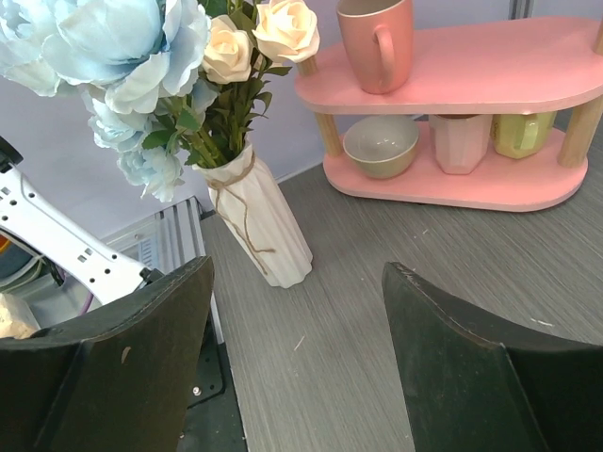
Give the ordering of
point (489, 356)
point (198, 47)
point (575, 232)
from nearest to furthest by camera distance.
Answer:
point (489, 356) → point (198, 47) → point (575, 232)

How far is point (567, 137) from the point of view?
1.573 feet

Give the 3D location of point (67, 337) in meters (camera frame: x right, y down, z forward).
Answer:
(-0.045, 0.021, 0.070)

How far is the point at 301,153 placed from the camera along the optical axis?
0.742 meters

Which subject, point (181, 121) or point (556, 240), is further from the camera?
point (556, 240)

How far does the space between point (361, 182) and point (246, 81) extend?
13.31 inches

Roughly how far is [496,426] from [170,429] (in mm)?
85

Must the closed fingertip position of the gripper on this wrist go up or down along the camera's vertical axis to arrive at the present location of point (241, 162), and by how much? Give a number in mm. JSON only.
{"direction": "up", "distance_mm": 83}

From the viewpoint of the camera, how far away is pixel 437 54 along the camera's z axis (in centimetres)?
47.4

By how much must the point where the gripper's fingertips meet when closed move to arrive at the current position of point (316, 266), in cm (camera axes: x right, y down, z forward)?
(2.3, 4.5, 41.2)

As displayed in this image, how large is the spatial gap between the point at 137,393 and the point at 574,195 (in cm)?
59.7

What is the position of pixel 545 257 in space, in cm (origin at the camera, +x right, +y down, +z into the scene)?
(30.8, 4.1, 46.5)

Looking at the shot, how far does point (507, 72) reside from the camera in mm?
413

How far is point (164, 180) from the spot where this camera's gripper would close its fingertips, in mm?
204

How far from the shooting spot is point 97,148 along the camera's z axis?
640 mm

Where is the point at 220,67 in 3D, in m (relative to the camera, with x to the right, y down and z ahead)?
(-0.060, -0.114, 0.265)

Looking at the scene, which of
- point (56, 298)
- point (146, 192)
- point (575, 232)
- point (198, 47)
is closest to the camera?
point (198, 47)

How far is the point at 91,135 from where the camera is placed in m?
0.622

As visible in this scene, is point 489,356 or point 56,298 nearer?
point 489,356

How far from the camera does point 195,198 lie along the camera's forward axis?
75.8cm

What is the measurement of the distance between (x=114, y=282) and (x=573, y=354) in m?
0.452

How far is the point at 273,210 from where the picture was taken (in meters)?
0.426

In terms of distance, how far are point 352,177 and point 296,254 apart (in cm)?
18.8

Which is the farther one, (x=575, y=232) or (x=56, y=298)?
(x=56, y=298)

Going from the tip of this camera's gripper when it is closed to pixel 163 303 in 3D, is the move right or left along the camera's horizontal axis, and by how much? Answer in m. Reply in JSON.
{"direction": "left", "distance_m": 0.034}

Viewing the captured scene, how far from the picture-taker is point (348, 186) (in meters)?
0.611

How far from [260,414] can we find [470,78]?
472 millimetres
